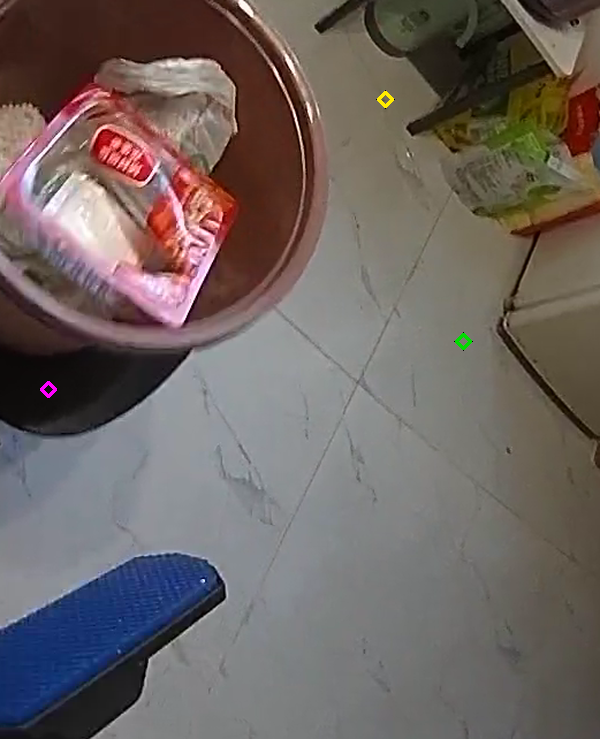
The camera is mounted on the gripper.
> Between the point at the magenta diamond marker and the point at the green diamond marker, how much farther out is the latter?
95.1 centimetres.
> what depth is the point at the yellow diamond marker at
150.5 centimetres.
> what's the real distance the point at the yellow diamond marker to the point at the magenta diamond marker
117.8 centimetres.
